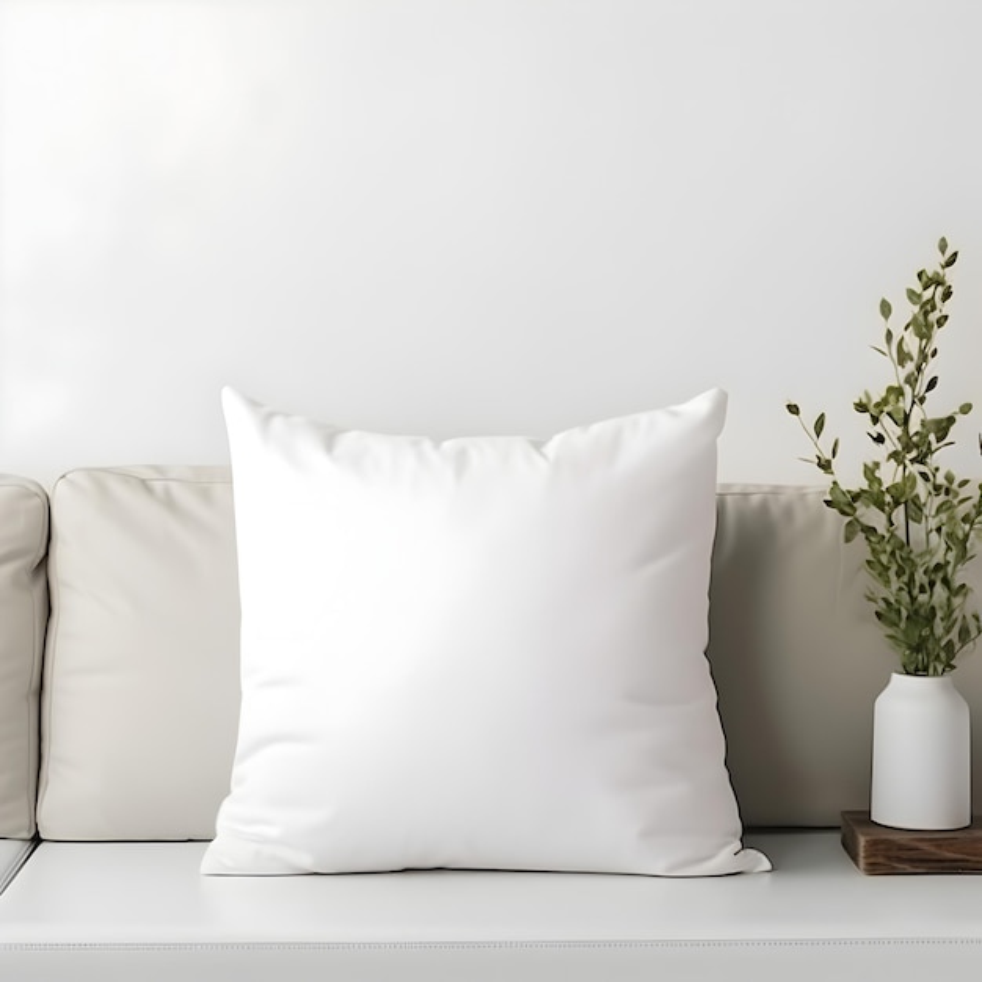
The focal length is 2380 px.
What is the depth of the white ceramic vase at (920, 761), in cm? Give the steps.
Opposite edges: (918, 675), (918, 830)
Real span ~ 13.1 cm
Span in pixels = 830 - 675 = 155 px
Depth = focal length * real span / span in pixels = 2380 * 13.1 / 155 = 201.1 cm
